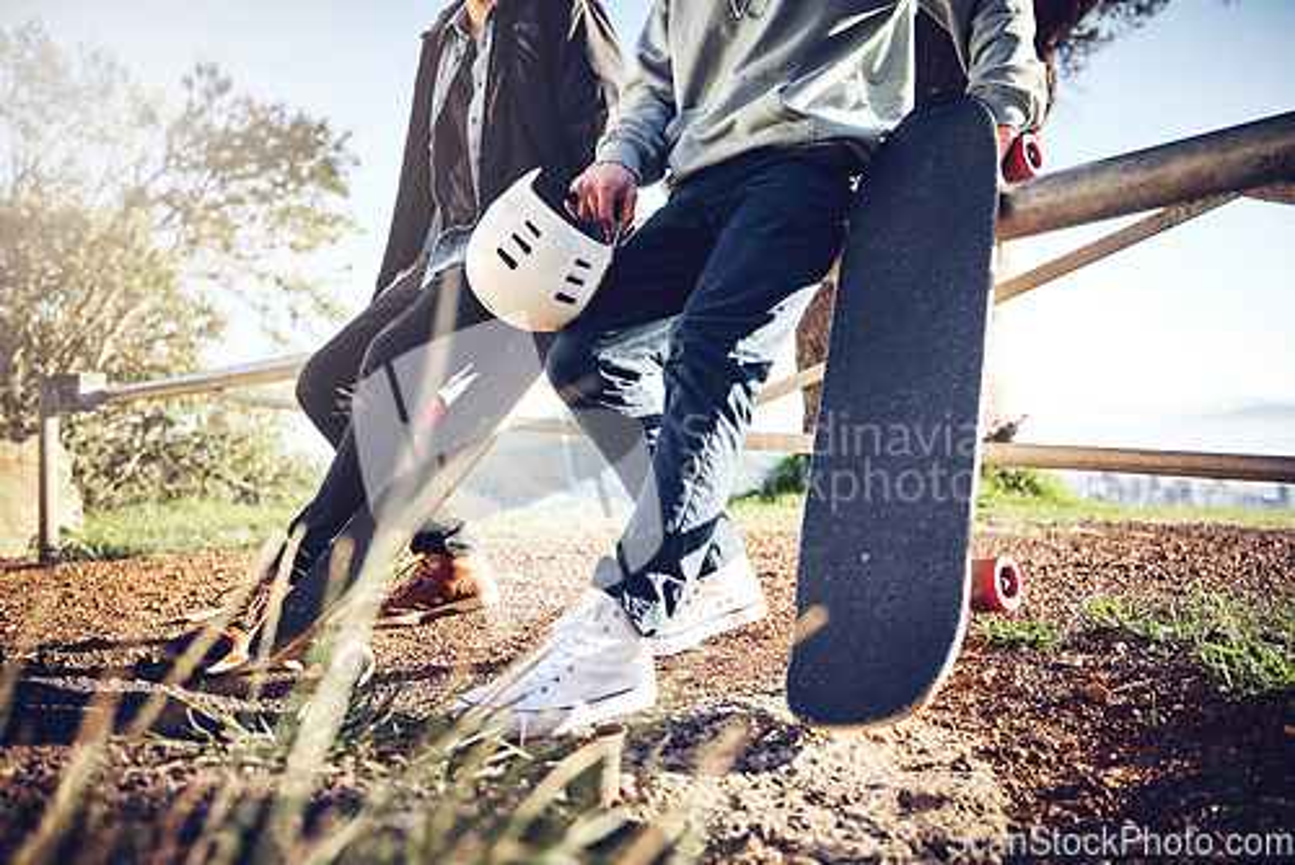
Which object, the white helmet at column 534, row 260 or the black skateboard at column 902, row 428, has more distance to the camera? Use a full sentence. For the white helmet at column 534, row 260 versus the black skateboard at column 902, row 428, the deeper object is the white helmet.
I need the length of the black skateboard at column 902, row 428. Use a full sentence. At its longest, the black skateboard at column 902, row 428 measures roughly 2.6 feet.
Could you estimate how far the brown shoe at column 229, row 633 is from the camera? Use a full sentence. In this image, the depth of the brown shoe at column 229, row 633 is roughly 5.2 feet.
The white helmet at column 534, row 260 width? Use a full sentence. Measured across, the white helmet at column 534, row 260 comes to 0.7 feet.
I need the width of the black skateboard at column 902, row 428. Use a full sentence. In reality, the black skateboard at column 902, row 428 is 0.6 feet wide.
